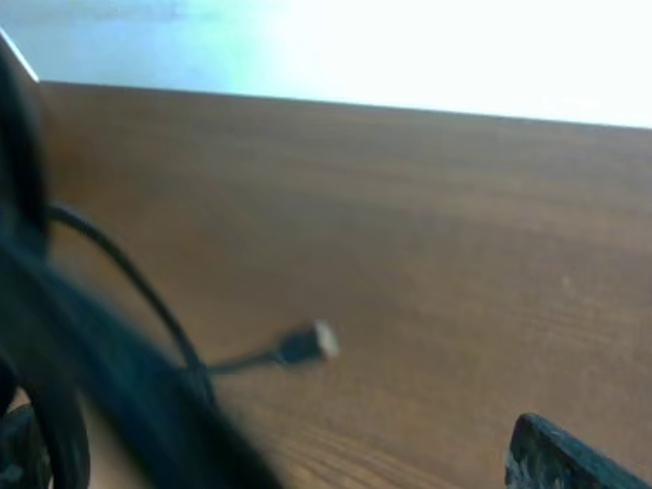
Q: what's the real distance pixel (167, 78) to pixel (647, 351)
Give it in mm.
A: 686 millimeters
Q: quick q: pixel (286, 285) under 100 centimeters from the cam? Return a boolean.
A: true
